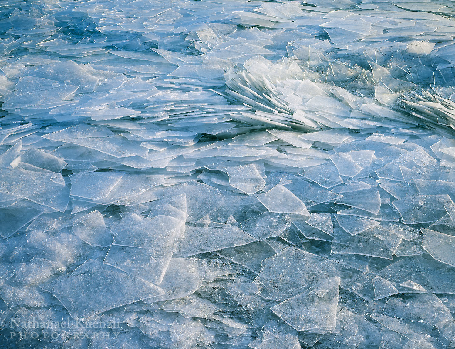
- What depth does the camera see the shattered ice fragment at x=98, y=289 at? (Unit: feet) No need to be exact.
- 6 ft
